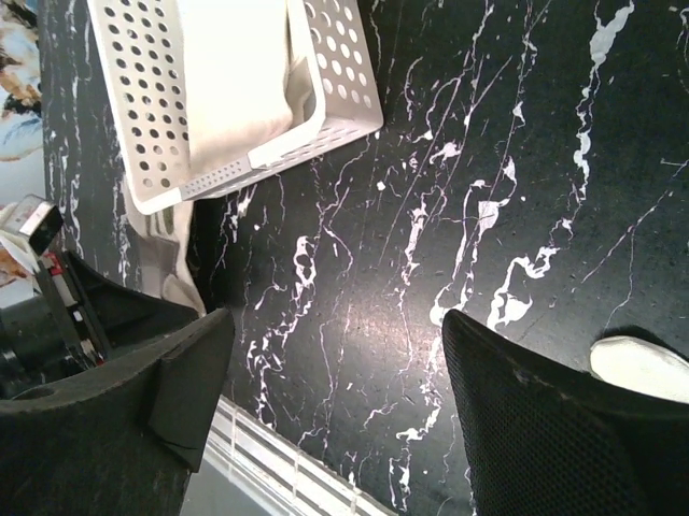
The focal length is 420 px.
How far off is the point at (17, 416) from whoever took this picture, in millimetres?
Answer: Looks like 52 millimetres.
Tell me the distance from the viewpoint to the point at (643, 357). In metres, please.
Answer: Maybe 0.220 metres.
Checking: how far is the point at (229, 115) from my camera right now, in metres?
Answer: Its depth is about 0.357 metres.
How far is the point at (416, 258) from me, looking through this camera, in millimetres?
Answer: That's 299 millimetres.
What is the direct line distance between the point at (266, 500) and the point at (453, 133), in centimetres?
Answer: It comes to 40.1 centimetres.
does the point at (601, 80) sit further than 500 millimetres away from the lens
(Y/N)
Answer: N.
